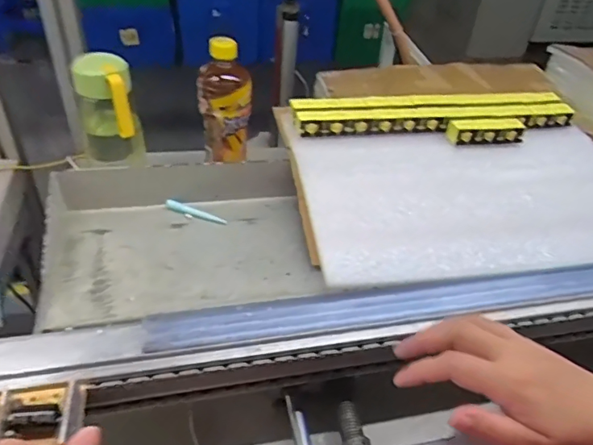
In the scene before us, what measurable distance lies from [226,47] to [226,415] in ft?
1.457

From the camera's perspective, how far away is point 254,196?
570 mm

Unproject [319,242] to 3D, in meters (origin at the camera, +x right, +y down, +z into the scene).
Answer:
(0.022, 0.018, 0.477)

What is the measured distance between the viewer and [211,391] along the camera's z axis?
434 millimetres

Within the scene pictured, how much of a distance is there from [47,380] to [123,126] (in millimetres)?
363

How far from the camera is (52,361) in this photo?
39.8cm

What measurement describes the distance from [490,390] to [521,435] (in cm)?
3.2

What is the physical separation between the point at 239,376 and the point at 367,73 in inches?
18.87

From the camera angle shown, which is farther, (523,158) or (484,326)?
(523,158)

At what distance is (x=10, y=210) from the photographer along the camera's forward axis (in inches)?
32.43

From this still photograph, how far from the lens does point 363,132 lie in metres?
0.589

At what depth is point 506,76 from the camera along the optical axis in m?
0.786

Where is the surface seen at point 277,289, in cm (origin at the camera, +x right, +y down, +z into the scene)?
(-1.7, 6.2, 47.1)

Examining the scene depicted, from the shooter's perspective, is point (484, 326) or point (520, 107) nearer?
point (484, 326)

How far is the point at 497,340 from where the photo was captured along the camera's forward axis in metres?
0.351

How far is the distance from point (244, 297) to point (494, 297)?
233mm

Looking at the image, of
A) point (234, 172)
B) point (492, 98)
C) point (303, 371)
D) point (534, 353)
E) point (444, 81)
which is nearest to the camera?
point (534, 353)

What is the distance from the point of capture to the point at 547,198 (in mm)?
552

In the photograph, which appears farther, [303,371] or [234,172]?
[234,172]

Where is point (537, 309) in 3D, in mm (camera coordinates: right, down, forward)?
(228, 82, 469)

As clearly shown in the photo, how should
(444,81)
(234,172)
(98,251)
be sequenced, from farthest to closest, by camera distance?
(444,81), (234,172), (98,251)

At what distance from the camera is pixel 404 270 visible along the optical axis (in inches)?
18.65

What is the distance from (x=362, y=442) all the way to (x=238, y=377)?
122mm
